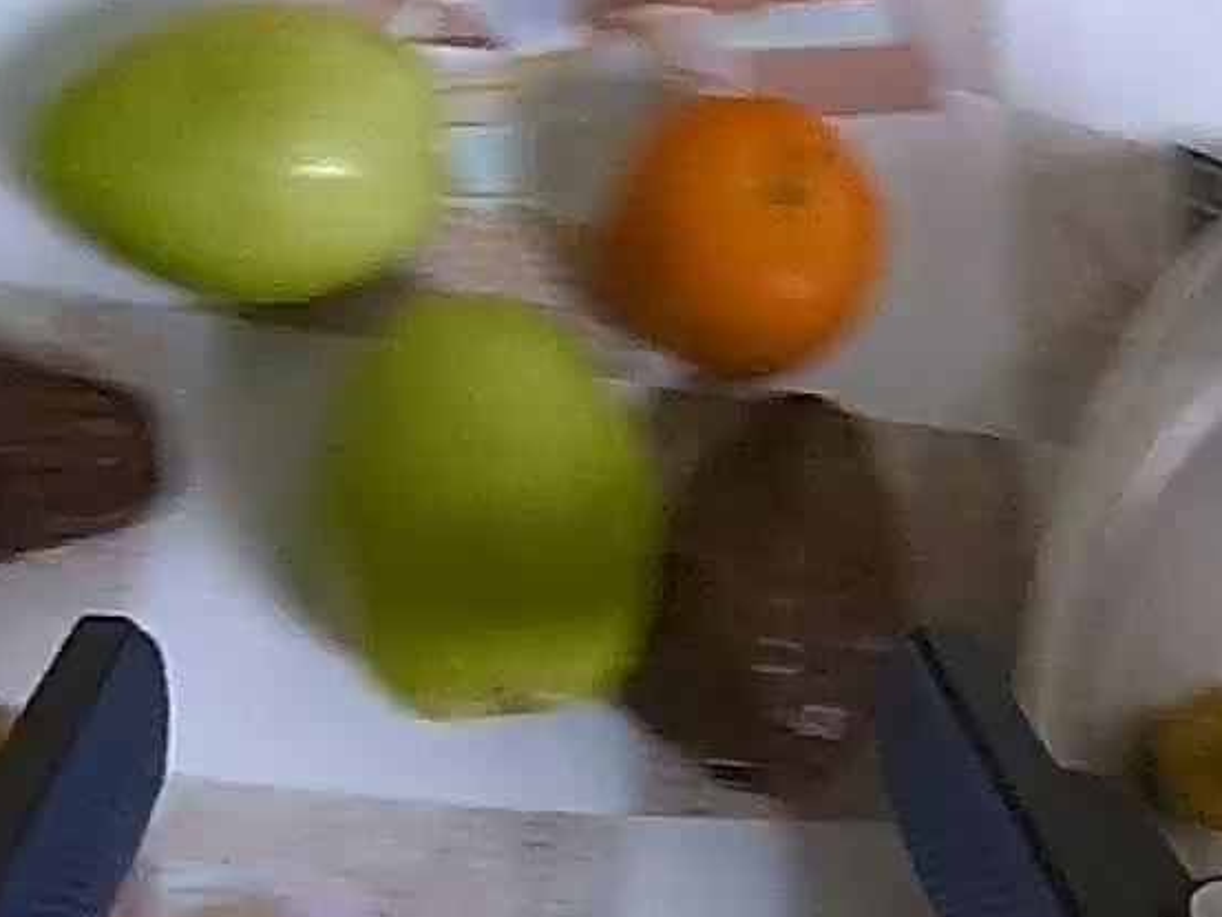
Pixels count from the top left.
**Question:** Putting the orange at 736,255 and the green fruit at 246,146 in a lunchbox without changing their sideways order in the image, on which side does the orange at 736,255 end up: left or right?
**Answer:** right

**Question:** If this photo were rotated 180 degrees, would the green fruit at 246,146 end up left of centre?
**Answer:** no

